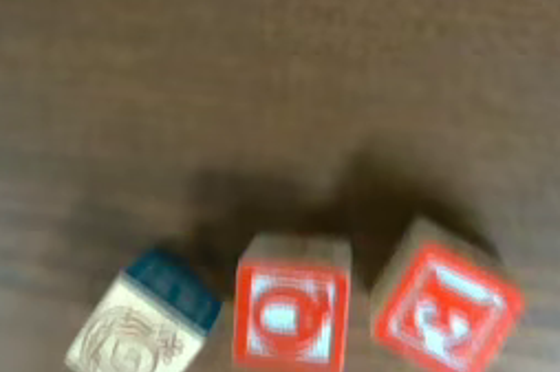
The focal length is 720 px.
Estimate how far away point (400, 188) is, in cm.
21.2
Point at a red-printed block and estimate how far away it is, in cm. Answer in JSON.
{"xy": [292, 278], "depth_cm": 18.6}
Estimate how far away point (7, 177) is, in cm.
23.0
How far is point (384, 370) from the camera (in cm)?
22.0
